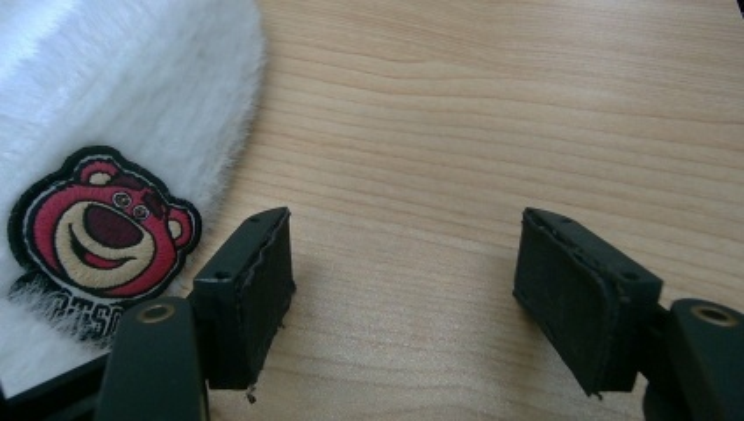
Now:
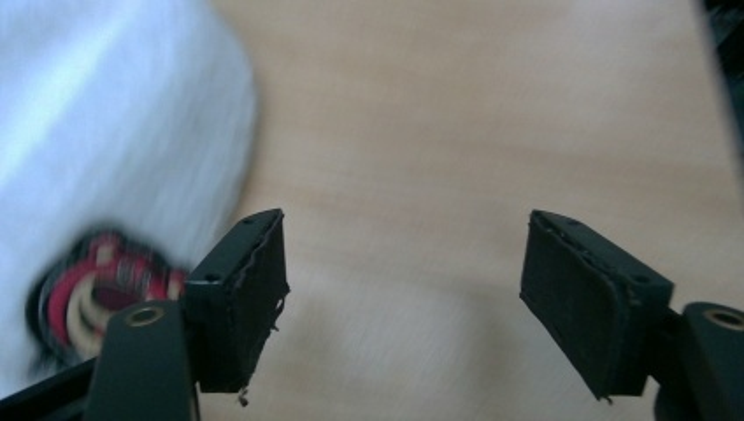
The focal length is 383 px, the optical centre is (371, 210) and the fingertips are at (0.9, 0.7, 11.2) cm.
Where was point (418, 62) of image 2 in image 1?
[432, 16]
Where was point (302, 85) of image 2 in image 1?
[312, 34]
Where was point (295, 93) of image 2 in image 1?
[304, 43]
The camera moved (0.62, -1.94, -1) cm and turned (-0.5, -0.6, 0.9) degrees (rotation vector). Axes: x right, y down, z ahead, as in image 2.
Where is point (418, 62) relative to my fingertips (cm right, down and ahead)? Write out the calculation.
Same point in image 1: (432, 16)
Lens distortion: small
Corrected for the turn = (432, 16) rotated by (0.5, 0.6, -0.9) degrees = (433, 10)
Shift in y = 10 − 62 = -52 px
Pixels from centre = 10 − 210 = -200 px
Depth = (focal length × move down − pixels from centre × move ahead) ÷ shift = (383 × (-1.94) − (-200) × (-1)) ÷ (-52) = (-743.02 − 200) ÷ (-52) = -943.02 ÷ (-52) = 18.1 cm
Right of the camera = (x − centre x) × depth ÷ focal length = (418 − 371) × 18.1 ÷ 383 = 2.2 cm
Down from the camera = (y − centre y) × depth ÷ focal length = (62 − 210) × 18.1 ÷ 383 = -7.0 cm
Offset = (right, down, depth) − fingertips = (2.2, -7.0, 18.1) − (0.9, 0.7, 11.2) = (1.3, -7.7, 6.9) cm
If I closed now, would that point be between the fingertips? no
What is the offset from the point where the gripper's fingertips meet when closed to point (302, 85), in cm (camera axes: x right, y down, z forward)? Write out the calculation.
Same point in image 1: (312, 34)
Lens distortion: small
Corrected for the turn = (312, 34) rotated by (0.5, 0.6, -0.9) degrees = (313, 31)
Shift in y = 31 − 85 = -54 px
Pixels from centre = 31 − 210 = -179 px
Depth = (focal length × move down − pixels from centre × move ahead) ÷ shift = (383 × (-1.94) − (-179) × (-1)) ÷ (-54) = (-743.02 − 179) ÷ (-54) = -922.02 ÷ (-54) = 17.1 cm
Right of the camera = (x − centre x) × depth ÷ focal length = (302 − 371) × 17.1 ÷ 383 = -3.1 cm
Down from the camera = (y − centre y) × depth ÷ focal length = (85 − 210) × 17.1 ÷ 383 = -5.6 cm
Offset = (right, down, depth) − fingertips = (-3.1, -5.6, 17.1) − (0.9, 0.7, 11.2) = (-4.0, -6.3, 5.9) cm
If I closed now, would that point be between the fingertips? no
